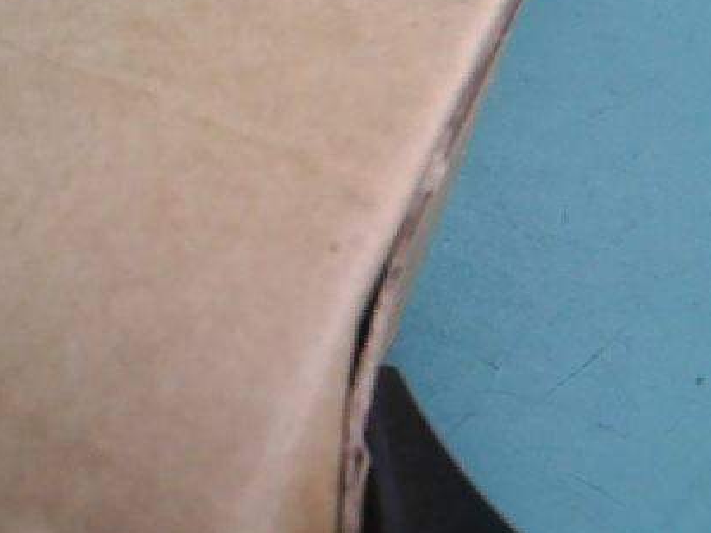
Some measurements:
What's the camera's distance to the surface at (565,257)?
about 32.8 cm
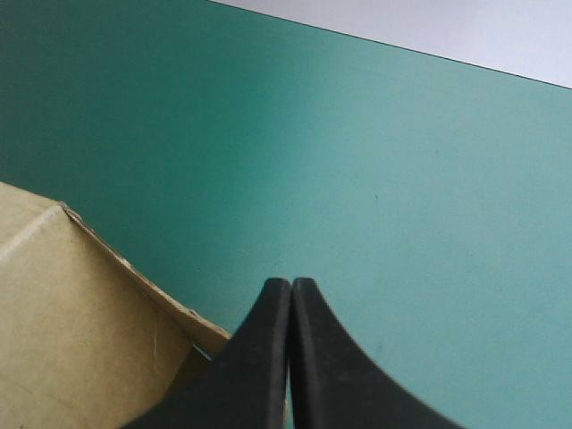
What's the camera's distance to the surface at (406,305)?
about 40.2 cm
